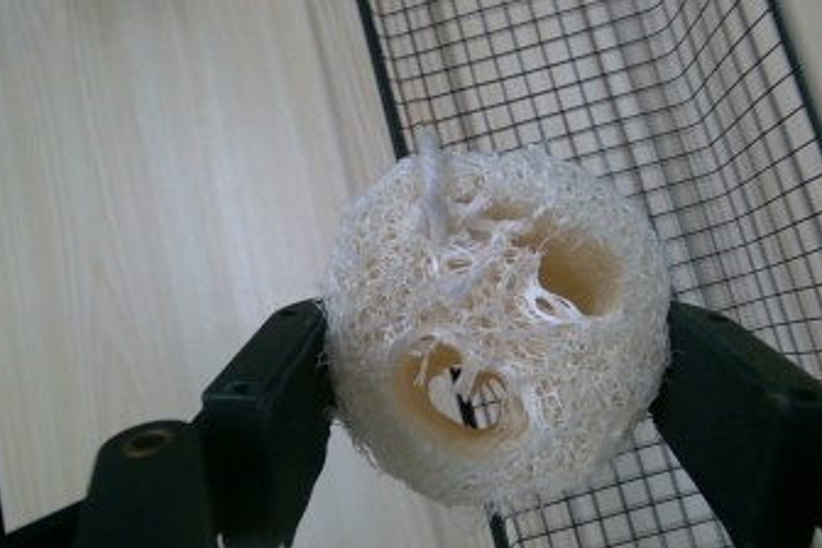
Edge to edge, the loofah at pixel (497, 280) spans 57 millimetres.
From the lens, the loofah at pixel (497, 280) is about 84 millimetres away.
